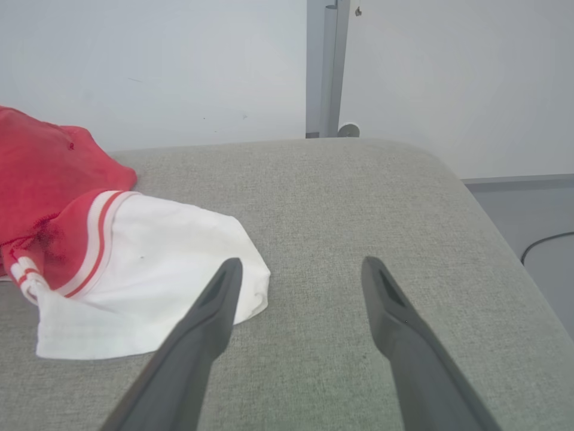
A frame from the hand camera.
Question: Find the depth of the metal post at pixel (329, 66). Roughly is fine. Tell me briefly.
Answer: The metal post at pixel (329, 66) sits about 491 mm away.

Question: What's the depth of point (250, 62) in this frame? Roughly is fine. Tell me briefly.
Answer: That's 424 mm.

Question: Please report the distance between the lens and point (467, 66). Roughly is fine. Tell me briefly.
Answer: It's about 514 mm away.

